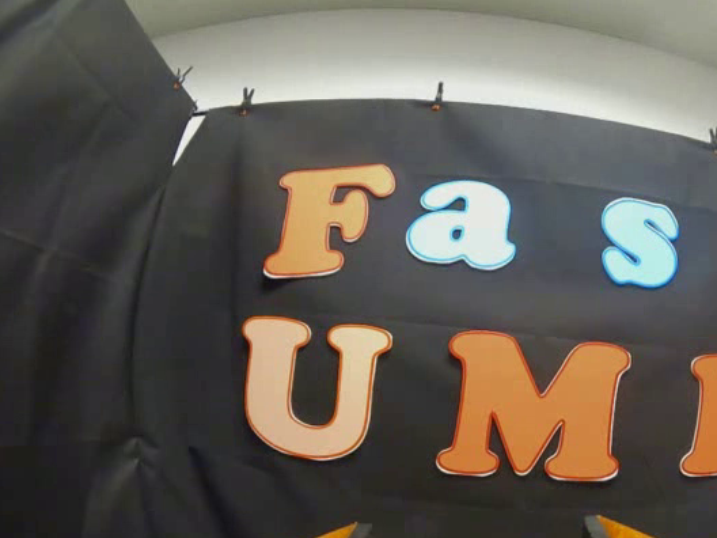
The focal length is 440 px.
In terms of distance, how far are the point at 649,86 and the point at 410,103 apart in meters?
1.727

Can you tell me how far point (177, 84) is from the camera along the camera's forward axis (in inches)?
44.77

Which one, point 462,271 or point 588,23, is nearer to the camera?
point 462,271

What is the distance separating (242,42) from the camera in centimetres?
250.2

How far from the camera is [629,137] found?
94.3cm

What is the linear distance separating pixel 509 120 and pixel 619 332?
678 mm

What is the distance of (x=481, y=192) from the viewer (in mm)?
945

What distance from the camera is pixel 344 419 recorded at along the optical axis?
0.797 m

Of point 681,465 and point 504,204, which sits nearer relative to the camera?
point 681,465

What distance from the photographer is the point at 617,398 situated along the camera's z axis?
0.677 m

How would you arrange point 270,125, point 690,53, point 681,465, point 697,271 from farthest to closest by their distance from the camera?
point 690,53
point 270,125
point 697,271
point 681,465

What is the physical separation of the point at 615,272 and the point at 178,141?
120.0 centimetres

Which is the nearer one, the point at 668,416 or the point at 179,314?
the point at 668,416

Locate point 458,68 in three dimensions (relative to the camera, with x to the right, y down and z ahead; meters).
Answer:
(0.452, -1.235, 2.062)

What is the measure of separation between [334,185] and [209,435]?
708 millimetres

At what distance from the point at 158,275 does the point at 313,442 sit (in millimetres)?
550

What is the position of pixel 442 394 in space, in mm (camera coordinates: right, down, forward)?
(152, 267, 769)

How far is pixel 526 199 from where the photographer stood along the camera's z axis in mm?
914

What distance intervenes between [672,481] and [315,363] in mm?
779

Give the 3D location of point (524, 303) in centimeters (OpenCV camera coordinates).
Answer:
(32.4, 7.4, 80.2)

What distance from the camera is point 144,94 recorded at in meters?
1.012

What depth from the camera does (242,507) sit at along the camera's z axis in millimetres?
792

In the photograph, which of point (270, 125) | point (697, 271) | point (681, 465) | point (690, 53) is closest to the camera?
point (681, 465)
